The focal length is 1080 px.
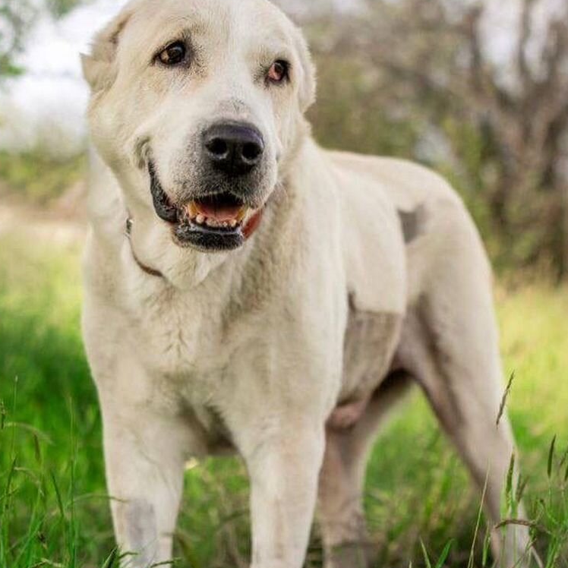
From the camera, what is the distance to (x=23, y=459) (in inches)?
159

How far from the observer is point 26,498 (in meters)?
3.69

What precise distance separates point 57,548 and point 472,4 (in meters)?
14.1

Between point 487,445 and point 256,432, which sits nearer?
point 256,432

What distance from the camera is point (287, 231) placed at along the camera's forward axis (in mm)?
2873

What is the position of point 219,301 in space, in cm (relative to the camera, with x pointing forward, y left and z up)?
(280, 17, -4)

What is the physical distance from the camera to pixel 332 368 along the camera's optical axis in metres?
2.91

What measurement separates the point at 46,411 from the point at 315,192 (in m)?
2.16

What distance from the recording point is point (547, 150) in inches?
622

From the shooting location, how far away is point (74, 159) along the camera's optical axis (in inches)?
298

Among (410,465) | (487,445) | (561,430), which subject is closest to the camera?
(487,445)

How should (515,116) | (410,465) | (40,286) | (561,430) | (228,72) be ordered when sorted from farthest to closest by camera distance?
1. (515,116)
2. (40,286)
3. (561,430)
4. (410,465)
5. (228,72)

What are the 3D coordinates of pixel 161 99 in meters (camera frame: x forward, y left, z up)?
(2.63, 0.30, 0.45)

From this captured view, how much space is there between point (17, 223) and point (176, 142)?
19.4ft

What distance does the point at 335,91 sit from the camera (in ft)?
47.4

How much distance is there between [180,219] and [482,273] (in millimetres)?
1619

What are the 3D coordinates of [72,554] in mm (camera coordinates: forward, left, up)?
(2374, 466, -597)

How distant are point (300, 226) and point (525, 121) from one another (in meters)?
13.6

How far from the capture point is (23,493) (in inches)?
146

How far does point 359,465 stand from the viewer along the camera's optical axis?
3996 mm

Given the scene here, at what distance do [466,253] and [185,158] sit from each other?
5.28 feet

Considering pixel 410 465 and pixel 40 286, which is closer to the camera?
pixel 410 465
